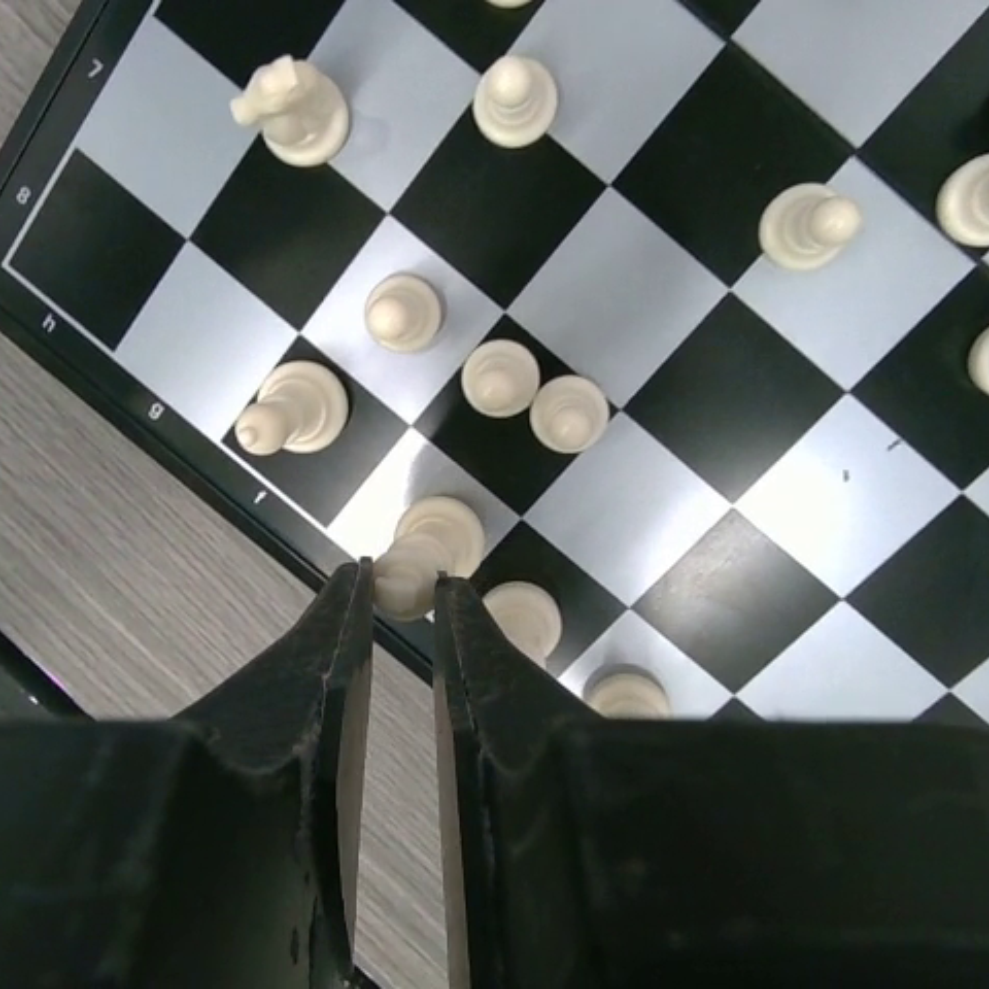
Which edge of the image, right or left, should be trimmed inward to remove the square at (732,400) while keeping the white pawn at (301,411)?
right

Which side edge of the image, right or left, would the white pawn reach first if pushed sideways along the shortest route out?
left

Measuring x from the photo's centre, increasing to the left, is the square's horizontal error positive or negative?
negative

